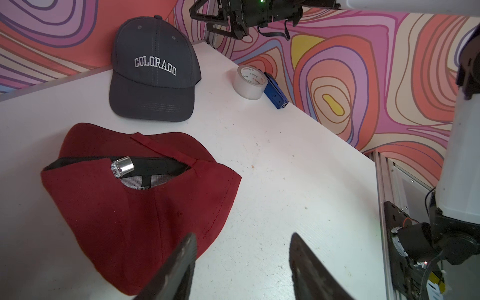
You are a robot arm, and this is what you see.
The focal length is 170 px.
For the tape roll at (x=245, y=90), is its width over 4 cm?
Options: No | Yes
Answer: Yes
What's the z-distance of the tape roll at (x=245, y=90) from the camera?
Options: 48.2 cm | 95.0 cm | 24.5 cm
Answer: 48.2 cm
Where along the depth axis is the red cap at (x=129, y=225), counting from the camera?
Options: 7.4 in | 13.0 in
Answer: 7.4 in
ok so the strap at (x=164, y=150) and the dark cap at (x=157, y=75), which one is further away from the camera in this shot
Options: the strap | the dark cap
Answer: the dark cap
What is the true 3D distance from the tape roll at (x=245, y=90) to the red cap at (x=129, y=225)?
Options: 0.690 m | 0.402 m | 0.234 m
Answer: 0.402 m
